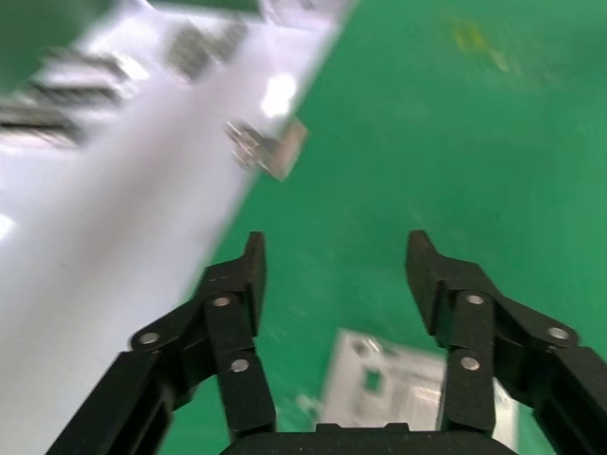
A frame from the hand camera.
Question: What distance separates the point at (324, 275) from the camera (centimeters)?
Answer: About 28.5 cm

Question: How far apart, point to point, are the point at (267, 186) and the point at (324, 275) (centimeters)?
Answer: About 9.1 cm

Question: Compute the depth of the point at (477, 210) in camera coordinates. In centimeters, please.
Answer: About 31.0 cm

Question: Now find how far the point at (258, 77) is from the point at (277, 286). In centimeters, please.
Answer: About 23.1 cm

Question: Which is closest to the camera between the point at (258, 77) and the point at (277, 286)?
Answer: The point at (277, 286)

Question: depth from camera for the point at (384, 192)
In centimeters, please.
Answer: About 32.2 cm

